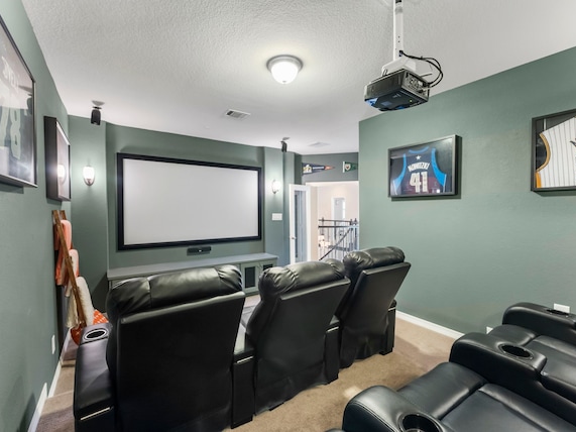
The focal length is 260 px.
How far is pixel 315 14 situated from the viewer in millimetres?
1776

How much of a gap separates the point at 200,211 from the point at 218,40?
10.2 ft

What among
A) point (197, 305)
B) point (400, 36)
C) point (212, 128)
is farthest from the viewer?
point (212, 128)

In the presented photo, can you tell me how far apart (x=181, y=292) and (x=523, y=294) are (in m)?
3.04

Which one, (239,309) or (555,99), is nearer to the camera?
(239,309)

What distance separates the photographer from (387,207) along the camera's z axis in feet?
12.1

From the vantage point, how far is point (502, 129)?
8.72 feet

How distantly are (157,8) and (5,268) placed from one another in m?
1.76

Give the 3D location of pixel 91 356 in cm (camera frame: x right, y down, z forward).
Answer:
(-114, 81, 150)

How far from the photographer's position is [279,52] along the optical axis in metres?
2.19

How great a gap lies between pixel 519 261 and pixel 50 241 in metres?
4.30

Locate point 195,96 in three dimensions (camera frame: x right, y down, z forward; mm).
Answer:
(-1056, -1355, 2965)

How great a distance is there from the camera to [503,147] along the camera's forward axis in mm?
2652

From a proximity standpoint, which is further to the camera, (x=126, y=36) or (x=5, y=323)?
(x=126, y=36)

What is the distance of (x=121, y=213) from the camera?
3.94 meters

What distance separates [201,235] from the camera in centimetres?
469

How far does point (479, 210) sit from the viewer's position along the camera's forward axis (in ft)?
9.29

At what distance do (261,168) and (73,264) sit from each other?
140 inches

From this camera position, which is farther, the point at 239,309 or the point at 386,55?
the point at 386,55

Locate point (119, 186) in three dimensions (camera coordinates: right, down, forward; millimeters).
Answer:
(-2545, -448, 3916)

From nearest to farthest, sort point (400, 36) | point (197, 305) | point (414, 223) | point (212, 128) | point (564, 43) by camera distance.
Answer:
point (197, 305) → point (400, 36) → point (564, 43) → point (414, 223) → point (212, 128)

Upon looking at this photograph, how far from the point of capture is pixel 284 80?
2353 mm

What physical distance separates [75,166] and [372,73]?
3854 millimetres
